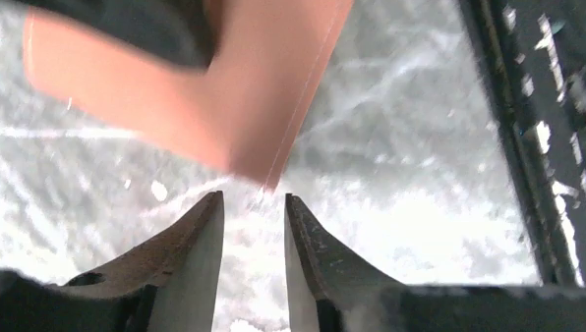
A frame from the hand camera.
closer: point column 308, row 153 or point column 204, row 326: point column 204, row 326
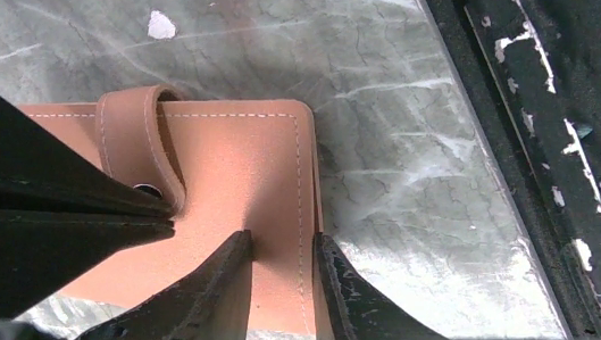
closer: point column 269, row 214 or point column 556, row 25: point column 556, row 25
